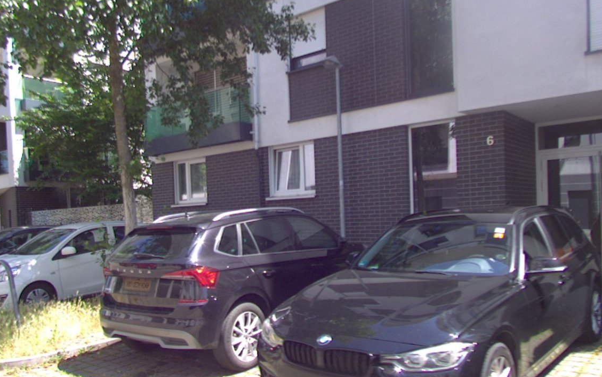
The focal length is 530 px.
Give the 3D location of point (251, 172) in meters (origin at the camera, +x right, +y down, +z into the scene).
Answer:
(-1.26, -0.38, 13.32)

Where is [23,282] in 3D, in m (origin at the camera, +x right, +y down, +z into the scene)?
(-4.43, 1.45, 8.10)

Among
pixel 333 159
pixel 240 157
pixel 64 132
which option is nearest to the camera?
pixel 333 159

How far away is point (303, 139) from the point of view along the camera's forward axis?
12365mm

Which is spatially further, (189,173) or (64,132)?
(64,132)

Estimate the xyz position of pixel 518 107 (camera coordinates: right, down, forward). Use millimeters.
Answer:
(3704, -1339, 9599)

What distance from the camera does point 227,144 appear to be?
44.6 ft

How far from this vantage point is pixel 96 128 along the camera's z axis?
18.1 meters

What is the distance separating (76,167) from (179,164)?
525cm

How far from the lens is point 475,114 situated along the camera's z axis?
9982 mm

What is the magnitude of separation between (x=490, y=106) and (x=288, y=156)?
5150mm

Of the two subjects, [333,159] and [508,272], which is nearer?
[508,272]

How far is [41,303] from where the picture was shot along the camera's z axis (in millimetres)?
8294

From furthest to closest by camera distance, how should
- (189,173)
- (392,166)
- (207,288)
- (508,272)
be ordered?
(189,173) → (392,166) → (508,272) → (207,288)

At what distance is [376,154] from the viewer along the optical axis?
11311 mm

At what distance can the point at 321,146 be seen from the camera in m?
12.1

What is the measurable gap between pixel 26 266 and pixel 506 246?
23.3ft

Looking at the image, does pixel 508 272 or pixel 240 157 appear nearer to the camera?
pixel 508 272

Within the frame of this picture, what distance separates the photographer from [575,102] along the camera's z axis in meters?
9.42

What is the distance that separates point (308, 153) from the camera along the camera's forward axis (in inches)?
502

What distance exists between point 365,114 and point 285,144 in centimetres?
220

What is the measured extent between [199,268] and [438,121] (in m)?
7.06

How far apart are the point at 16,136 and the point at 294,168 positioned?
1438cm
